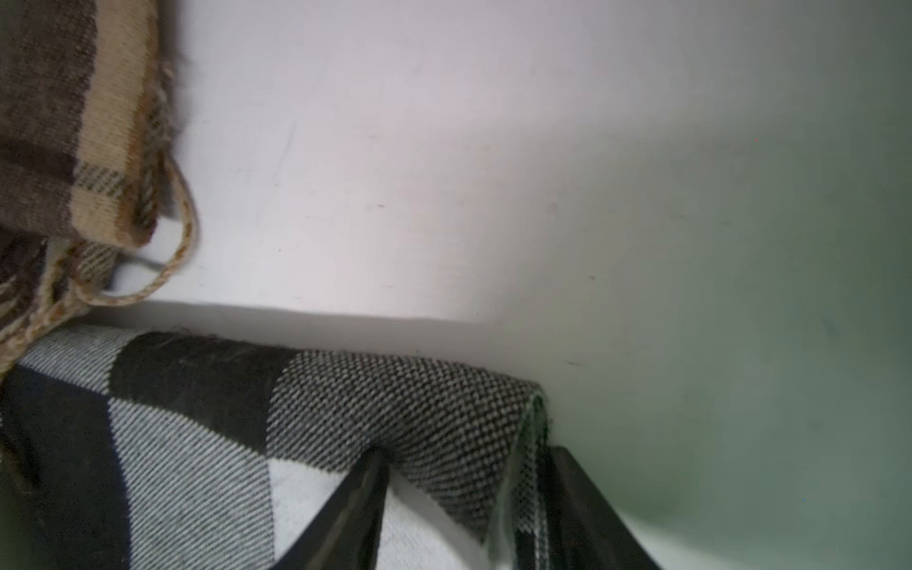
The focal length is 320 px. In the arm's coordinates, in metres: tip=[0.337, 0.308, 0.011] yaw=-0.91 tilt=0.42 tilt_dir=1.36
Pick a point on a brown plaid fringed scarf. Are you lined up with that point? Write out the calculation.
Brown plaid fringed scarf: pixel (87, 167)
Spot straight below the gripper: (459, 466)
Gap right in the image ≈ -0.120 m
Gap up in the image ≈ 0.083 m
Image right, in the arm's axes = (cos(yaw), sin(yaw)) = (cos(-0.91), sin(-0.91)) = (0.614, -0.790)
Image up, in the arm's axes = (-sin(yaw), cos(yaw)) = (0.790, 0.614)
Move = gap right × image right + gap up × image up = -0.120 × (0.614, -0.790) + 0.083 × (0.790, 0.614) = (-0.008, 0.146) m
New position = tip + move = (0.337, 0.308) + (-0.008, 0.146) = (0.329, 0.454) m
Length of the move = √((-0.008)² + 0.146²) = 0.146 m
Lined up (within 0.02 m)? 0.146 ≥ 0.02, so no
